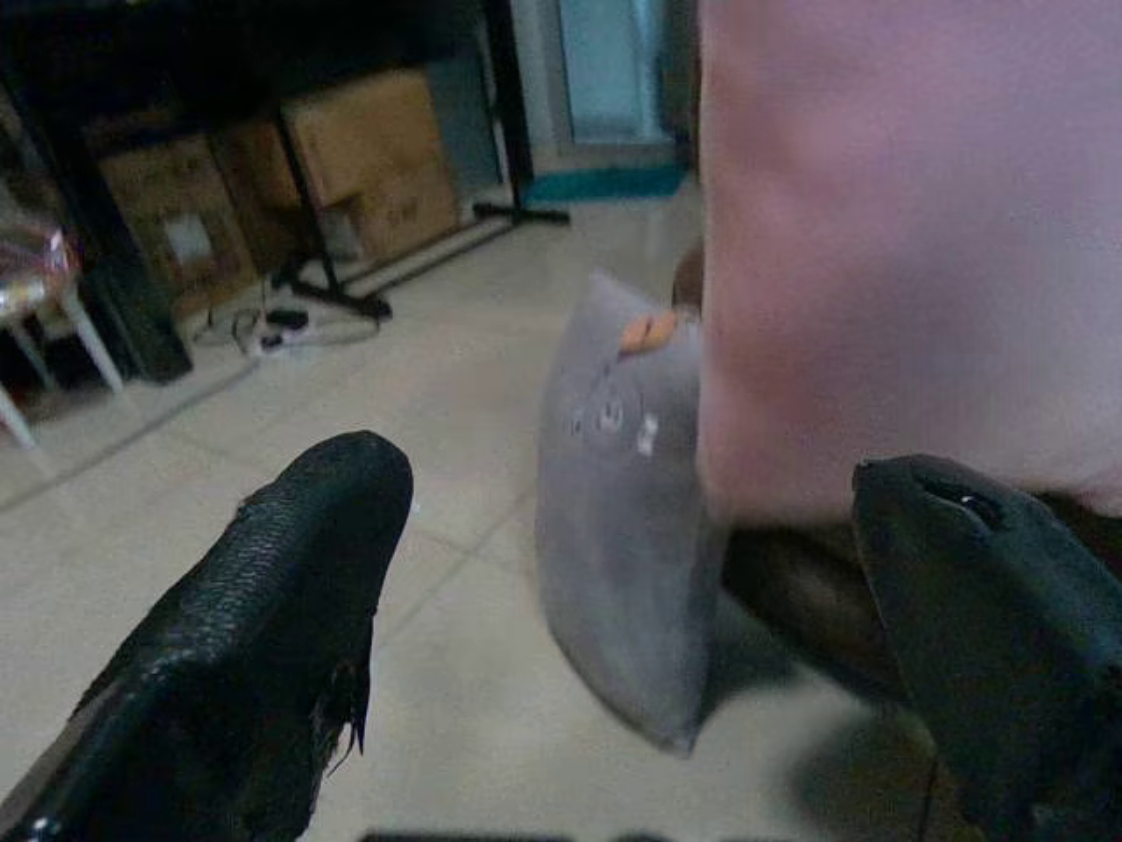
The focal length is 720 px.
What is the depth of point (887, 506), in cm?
9.0
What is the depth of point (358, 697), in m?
0.078
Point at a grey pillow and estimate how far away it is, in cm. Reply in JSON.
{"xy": [628, 548], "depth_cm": 59.2}
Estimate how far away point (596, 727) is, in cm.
70.9
